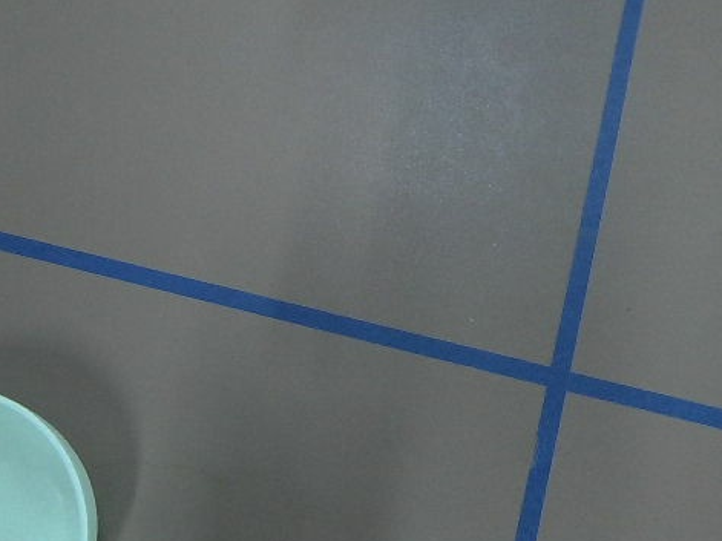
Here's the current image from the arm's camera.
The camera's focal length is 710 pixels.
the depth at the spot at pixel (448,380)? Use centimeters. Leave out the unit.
36.4
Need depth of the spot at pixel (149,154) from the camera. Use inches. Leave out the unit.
15.5
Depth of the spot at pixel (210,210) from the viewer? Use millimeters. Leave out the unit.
386
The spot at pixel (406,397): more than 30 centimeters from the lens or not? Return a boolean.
true
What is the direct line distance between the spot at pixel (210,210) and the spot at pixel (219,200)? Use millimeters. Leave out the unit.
8
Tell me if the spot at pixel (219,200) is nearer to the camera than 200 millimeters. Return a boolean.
false
